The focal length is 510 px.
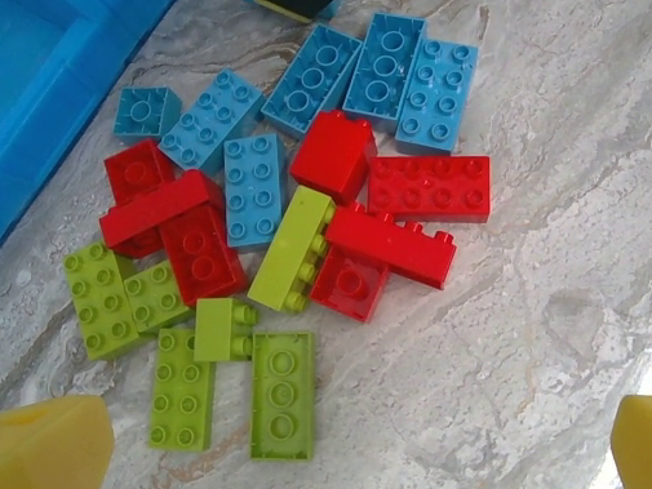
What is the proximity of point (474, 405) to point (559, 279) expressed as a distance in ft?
0.258

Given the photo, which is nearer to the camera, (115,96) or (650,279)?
(650,279)

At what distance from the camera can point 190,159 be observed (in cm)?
29.2

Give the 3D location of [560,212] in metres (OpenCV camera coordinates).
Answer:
(0.126, -0.017, 0.264)

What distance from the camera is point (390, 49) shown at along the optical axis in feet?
0.956

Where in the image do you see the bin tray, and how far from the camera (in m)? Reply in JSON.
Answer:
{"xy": [10, 79], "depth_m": 0.360}

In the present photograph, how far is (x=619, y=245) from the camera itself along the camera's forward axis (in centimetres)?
25.4

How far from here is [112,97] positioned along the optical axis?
0.342 metres

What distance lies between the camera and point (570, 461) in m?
0.238

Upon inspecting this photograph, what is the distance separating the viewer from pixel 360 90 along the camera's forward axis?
0.289m

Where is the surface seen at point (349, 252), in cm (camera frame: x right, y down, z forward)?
(1.2, 0.4, 25.7)

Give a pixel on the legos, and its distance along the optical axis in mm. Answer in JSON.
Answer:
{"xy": [288, 221], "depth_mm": 263}

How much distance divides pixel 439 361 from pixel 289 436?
0.279ft

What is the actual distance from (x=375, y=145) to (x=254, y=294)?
0.105 m

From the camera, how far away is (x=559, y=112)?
276 mm

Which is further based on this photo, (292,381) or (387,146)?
(387,146)

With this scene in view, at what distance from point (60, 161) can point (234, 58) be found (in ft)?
0.440

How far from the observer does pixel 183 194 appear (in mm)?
279

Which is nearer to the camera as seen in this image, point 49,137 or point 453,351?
point 453,351
